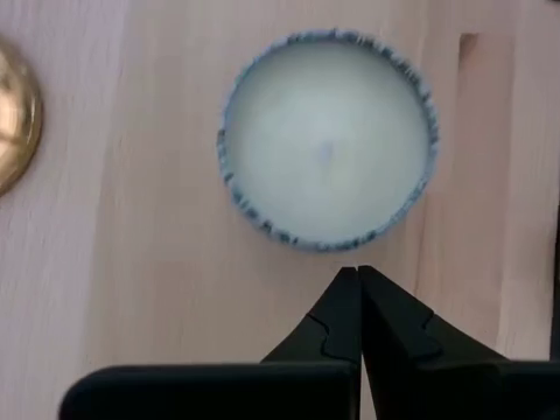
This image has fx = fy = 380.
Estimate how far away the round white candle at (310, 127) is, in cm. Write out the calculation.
Real size ≈ 6.1 cm
Endpoints: (242, 73), (410, 206)
Size in pixels = √((410 - 242)² + (206 - 73)²) = 214 px
Depth = focal length × real size / size in pixels = 380 × 6.1 / 214 = 10.8 cm
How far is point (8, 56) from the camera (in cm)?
12.7
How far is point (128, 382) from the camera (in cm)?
3.6
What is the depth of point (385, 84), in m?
0.108
